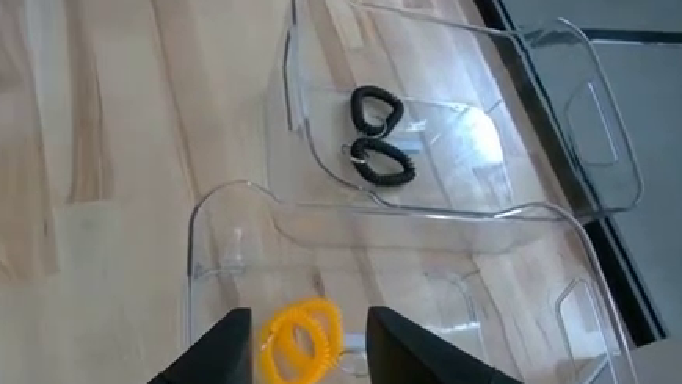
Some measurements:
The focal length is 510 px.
- TCP approach offset of the black spring keychain located at (x=370, y=143) (inches): 13.0
- forward distance from the jaw tips along the gripper's axis to the orange spring keychain located at (x=311, y=315) (inches): 8.4
- the black spring keychain located at (x=370, y=143) left-right relation to gripper: right
